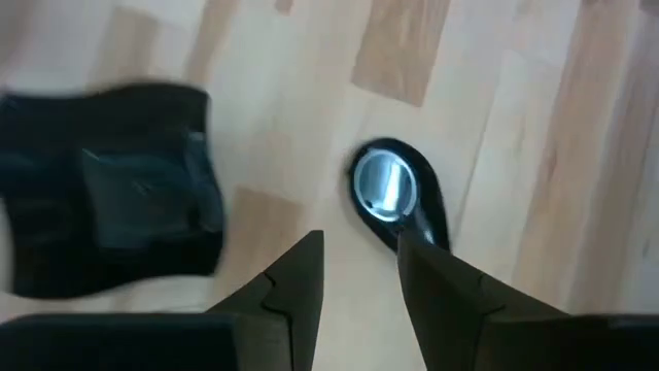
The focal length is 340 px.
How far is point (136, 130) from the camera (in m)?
0.16
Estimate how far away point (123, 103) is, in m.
0.14
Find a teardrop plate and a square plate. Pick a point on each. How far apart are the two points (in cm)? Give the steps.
Teardrop plate: pixel (391, 191), depth ≈ 19.0 cm
Square plate: pixel (113, 206), depth ≈ 17.1 cm
Difference in the image plane ≈ 14.6 cm
Depth difference = 19.0 - 17.1 = 1.9 cm
Total distance = √(difference in the image plane² + depth difference²) = √(14.6² + 1.9²) = 14.7 cm
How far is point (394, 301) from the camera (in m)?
0.20
